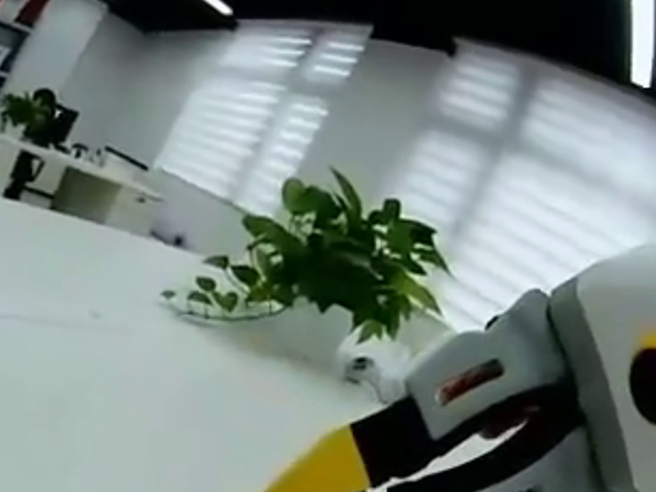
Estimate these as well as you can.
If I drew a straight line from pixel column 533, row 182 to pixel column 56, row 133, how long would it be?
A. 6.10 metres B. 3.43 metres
B
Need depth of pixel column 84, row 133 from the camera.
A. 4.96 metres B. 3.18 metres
A
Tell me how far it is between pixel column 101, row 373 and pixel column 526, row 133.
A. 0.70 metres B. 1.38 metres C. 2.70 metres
C
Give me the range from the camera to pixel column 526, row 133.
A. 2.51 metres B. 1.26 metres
A
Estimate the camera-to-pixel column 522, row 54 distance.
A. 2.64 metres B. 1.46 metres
A
